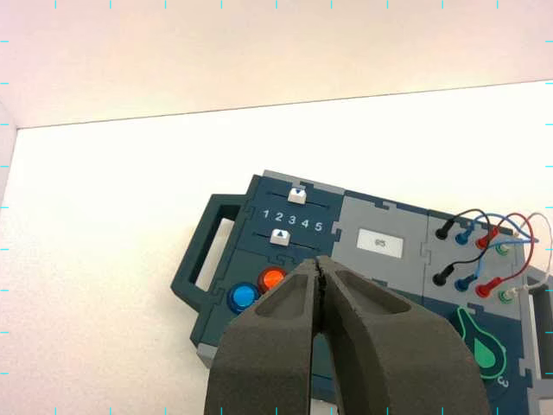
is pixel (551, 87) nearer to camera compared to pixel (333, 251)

No

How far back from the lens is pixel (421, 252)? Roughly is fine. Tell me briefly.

Somewhere near 40 cm.

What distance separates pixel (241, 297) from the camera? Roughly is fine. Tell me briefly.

36 cm.

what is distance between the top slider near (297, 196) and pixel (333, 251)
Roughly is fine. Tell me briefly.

Just about 7 cm.

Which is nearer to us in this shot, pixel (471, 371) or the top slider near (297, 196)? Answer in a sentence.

The closer one is pixel (471, 371).

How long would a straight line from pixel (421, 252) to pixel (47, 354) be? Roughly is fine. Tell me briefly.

About 42 cm apart.

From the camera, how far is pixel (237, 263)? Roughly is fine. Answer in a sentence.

I'd say 38 cm.

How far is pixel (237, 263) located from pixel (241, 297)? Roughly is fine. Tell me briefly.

Somewhere around 4 cm.

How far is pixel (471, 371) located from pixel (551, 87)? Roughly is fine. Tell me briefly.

84 cm or so.

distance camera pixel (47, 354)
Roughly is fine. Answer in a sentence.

It's 41 cm away.

